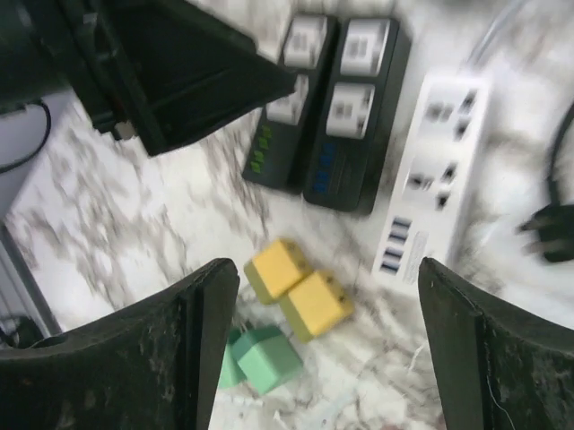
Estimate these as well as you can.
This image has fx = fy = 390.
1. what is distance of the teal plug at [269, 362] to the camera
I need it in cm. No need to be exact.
Roughly 30 cm from the viewpoint.
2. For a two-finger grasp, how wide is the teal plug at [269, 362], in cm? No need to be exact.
Probably around 4 cm.
